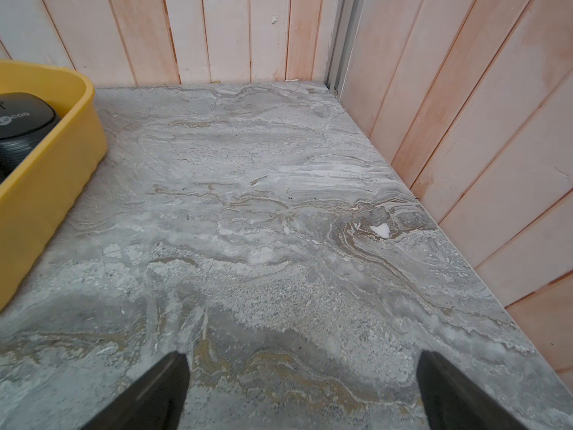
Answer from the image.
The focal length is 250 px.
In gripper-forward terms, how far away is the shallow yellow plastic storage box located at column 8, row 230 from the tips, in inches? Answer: 3.1 inches
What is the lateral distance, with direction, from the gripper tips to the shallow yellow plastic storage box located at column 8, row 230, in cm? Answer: 19.3 centimeters to the left
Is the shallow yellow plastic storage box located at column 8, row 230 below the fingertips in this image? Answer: no
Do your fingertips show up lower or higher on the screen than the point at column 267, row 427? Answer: higher
